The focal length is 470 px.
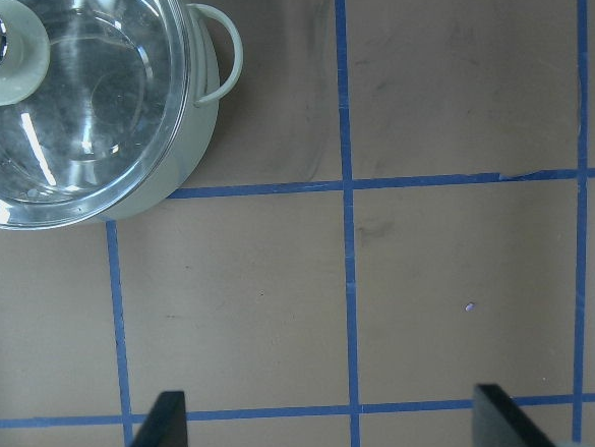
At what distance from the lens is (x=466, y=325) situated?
0.492 m

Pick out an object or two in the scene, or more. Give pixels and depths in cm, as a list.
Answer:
- lid [76, 101]: 35.1 cm

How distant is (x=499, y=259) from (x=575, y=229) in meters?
0.082

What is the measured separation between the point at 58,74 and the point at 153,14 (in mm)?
83

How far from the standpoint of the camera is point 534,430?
0.384 feet

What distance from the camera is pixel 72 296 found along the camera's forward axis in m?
0.490

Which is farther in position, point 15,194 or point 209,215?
point 209,215

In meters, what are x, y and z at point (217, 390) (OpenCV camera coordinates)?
(-0.086, 0.178, 0.501)

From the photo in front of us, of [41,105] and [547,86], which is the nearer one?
[41,105]

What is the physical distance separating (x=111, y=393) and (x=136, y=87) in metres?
0.329

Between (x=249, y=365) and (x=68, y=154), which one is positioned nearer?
(x=68, y=154)

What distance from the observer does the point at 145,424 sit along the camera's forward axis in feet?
0.406

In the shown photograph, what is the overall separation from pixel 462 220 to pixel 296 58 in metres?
0.233

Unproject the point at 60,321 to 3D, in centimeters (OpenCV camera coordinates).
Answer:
(-24.9, 10.3, 49.4)

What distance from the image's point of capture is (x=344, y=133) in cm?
47.1

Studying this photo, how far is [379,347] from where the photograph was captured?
495mm

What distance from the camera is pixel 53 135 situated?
0.352 meters

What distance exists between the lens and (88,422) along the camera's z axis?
0.506 metres
